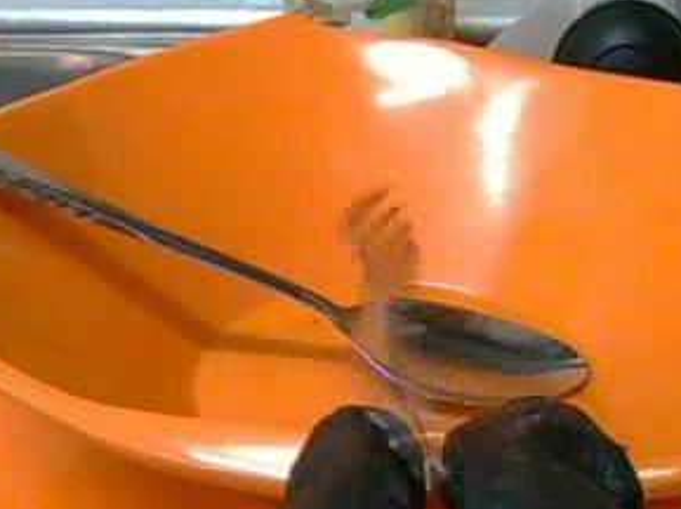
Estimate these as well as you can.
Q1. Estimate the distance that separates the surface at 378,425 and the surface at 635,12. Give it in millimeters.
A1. 263mm.

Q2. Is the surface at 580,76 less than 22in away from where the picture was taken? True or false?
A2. True.

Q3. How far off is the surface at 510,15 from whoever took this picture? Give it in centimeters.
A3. 51.9cm.

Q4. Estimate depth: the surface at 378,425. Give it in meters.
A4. 0.097m.

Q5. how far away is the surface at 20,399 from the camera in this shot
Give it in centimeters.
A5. 13.6cm.

